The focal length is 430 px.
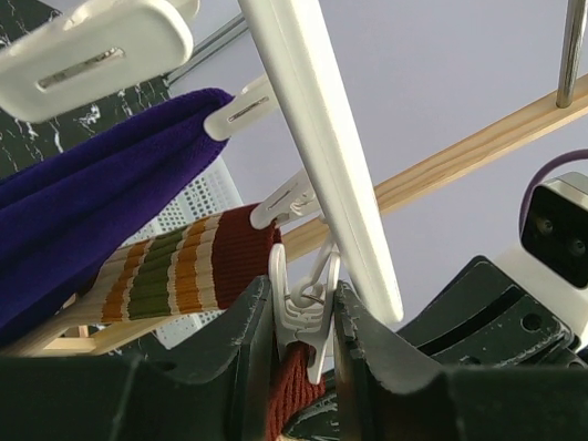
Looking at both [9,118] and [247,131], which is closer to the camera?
[9,118]

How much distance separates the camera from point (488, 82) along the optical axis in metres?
0.816

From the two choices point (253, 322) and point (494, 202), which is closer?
point (253, 322)

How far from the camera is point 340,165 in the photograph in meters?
0.117

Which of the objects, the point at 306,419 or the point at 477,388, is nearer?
the point at 477,388

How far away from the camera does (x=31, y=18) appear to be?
0.710 meters

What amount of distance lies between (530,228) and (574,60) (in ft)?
0.409

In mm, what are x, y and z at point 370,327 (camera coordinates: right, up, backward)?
(17, -24, -97)

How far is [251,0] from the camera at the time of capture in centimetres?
9.4

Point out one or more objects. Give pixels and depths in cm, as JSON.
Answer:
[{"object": "clip peg", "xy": [305, 295], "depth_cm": 14.3}]

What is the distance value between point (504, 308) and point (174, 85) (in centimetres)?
102.6

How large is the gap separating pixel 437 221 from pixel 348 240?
733 millimetres

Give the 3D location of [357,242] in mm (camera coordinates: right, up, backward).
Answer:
(19, -7, -131)

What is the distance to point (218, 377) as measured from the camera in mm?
64

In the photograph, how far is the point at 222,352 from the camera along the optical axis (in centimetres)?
8.1

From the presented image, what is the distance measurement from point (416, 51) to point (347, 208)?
0.843 m

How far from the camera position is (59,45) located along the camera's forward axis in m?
0.101

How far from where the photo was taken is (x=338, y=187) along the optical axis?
0.397 ft
